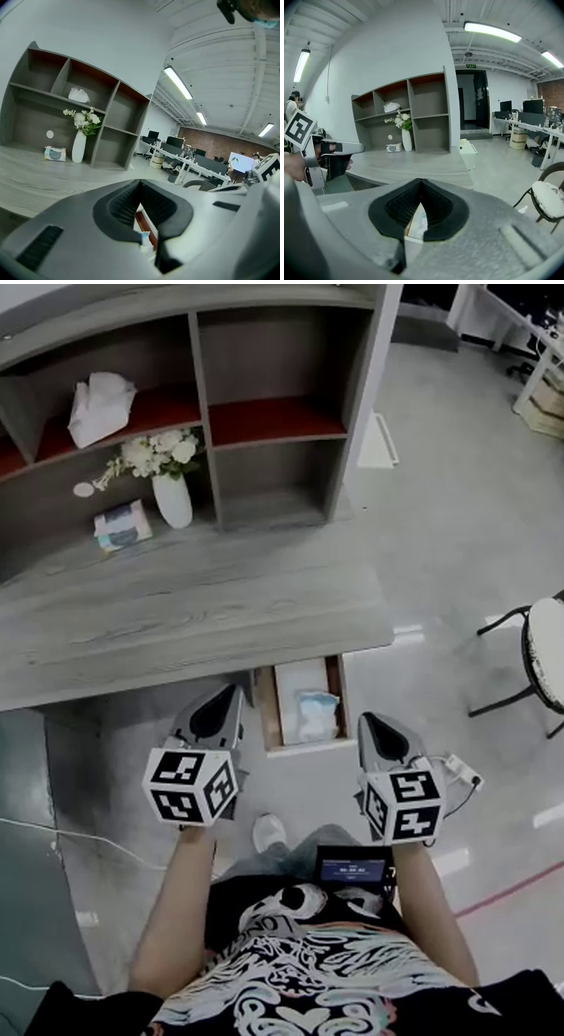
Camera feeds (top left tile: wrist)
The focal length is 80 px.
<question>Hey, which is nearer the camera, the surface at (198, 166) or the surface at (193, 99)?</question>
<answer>The surface at (198, 166) is the nearer one.</answer>
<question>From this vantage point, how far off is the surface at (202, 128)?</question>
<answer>4.32 m from the camera.</answer>
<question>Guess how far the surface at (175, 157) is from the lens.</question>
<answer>The camera is 2.28 m from the surface at (175, 157).</answer>
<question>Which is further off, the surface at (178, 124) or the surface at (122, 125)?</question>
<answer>I think the surface at (178, 124).</answer>
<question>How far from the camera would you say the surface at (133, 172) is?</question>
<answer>Estimated at 0.58 m.</answer>
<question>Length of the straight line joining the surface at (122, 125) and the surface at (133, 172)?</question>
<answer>Close to 0.37 m.</answer>
